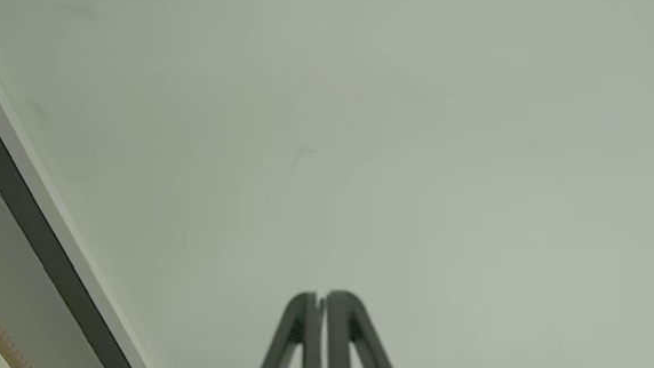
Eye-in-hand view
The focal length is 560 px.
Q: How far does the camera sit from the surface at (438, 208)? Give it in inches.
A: About 25.0 in.
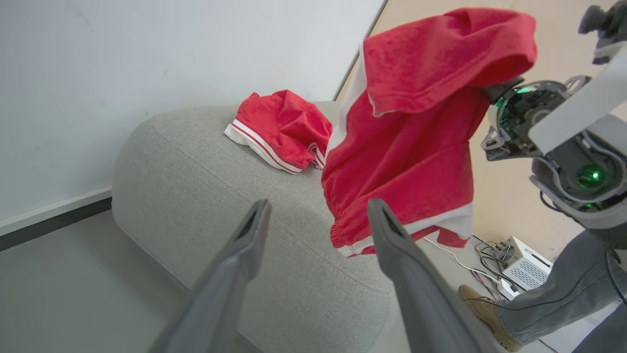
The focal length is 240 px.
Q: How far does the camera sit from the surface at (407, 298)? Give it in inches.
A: About 2.7 in.
